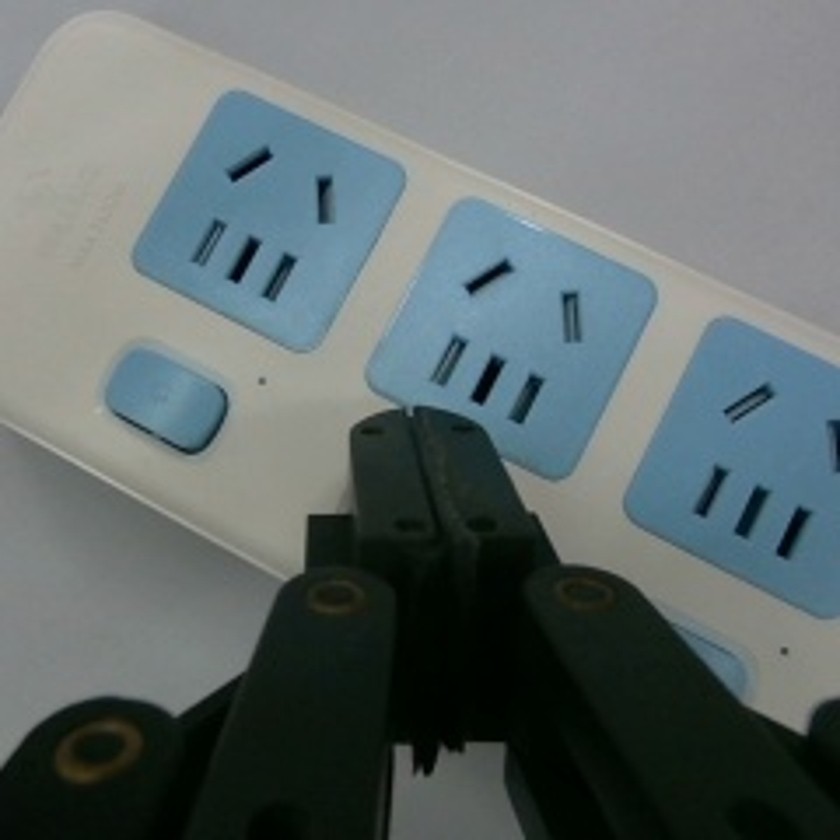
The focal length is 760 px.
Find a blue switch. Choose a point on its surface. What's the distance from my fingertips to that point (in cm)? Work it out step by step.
Where the fingertips would meet: pixel (414, 471), depth ≈ 11.4 cm
Blue switch: pixel (162, 393), depth ≈ 11.6 cm
Ahead = object depth - fingertip depth = 11.6 - 11.4 = 0.2 cm
Right of the fingertips ≈ -3.8 cm
Down from the fingertips ≈ -1.2 cm
Total distance = sqrt(ahead^2 + right^2 + down^2) = sqrt(0.2^2 + (-3.8)^2 + (-1.2)^2) = 4.0 cm
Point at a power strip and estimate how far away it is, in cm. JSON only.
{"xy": [218, 271], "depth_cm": 11.9}
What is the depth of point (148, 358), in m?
0.117
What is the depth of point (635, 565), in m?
0.109
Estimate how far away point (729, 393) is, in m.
0.111
